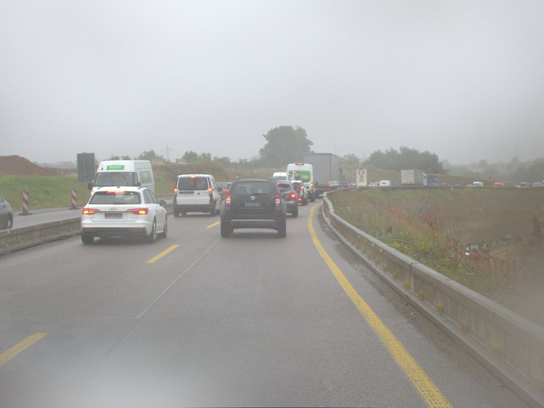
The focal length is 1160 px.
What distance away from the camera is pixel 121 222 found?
27.5 meters

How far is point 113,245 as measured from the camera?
27611mm

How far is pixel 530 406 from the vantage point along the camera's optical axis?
8.82 metres

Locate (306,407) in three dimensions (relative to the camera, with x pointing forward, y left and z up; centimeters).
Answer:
(790, -23, -137)

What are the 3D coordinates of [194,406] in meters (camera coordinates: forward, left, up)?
(8.09, 0.53, -1.40)

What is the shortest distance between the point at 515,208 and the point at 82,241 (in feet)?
69.4

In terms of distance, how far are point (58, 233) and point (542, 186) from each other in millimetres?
23296

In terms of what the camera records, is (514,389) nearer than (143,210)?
Yes

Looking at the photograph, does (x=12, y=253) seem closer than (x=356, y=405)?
No

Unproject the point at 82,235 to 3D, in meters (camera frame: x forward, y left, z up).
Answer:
(32.54, 5.28, -0.87)

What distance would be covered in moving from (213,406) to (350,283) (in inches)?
383

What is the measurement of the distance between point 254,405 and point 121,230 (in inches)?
780

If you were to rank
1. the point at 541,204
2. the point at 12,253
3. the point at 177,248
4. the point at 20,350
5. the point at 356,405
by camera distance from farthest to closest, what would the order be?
the point at 177,248 → the point at 12,253 → the point at 20,350 → the point at 356,405 → the point at 541,204

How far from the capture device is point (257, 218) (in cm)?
3090

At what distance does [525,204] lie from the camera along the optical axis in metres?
7.40

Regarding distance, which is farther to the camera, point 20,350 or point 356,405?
point 20,350

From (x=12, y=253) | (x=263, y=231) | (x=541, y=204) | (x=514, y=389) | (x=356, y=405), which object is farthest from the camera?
(x=263, y=231)

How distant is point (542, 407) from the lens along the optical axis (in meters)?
7.55

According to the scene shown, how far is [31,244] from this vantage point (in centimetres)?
2694

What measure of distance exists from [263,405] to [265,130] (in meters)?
23.2

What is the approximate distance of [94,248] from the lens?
27.4 metres

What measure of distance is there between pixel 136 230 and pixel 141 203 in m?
0.72

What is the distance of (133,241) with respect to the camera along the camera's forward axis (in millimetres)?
27601
